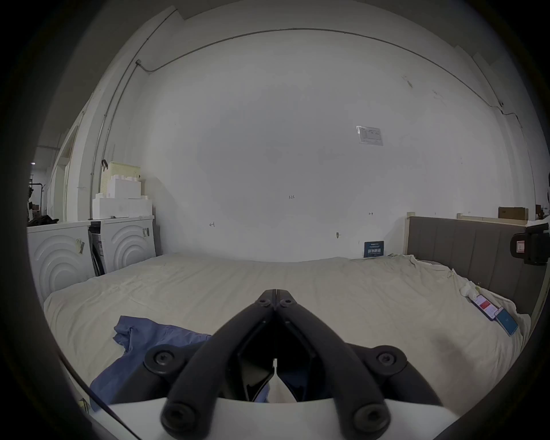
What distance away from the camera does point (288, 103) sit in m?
1.112

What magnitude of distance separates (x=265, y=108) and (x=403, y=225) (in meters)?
1.481

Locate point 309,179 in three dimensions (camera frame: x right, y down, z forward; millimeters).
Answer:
(244, -294, 1135)

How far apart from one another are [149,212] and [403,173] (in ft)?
7.353

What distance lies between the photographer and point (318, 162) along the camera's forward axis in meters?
1.119

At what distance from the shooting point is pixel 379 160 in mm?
1051

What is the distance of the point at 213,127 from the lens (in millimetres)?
1203

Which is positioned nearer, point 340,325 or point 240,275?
point 340,325

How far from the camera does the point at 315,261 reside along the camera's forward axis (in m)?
1.070

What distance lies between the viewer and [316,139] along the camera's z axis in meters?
1.108

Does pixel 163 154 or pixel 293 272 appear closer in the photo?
pixel 293 272

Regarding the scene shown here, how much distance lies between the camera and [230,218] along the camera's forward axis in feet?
4.023

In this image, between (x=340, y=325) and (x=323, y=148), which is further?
(x=323, y=148)

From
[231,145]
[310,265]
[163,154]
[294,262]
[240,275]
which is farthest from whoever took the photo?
[163,154]

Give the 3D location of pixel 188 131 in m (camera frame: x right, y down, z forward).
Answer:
(-0.822, -0.839, 1.237)

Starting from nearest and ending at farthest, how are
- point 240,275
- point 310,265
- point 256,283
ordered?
1. point 256,283
2. point 240,275
3. point 310,265

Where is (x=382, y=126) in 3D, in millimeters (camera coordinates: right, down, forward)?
(902, -794, 1021)

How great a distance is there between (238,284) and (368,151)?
4.193 feet

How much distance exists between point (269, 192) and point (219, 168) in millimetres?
459

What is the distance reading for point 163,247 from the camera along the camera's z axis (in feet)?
4.394

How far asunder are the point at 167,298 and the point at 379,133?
5.722ft

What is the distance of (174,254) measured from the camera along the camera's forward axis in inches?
47.48

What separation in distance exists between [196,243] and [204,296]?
800 millimetres
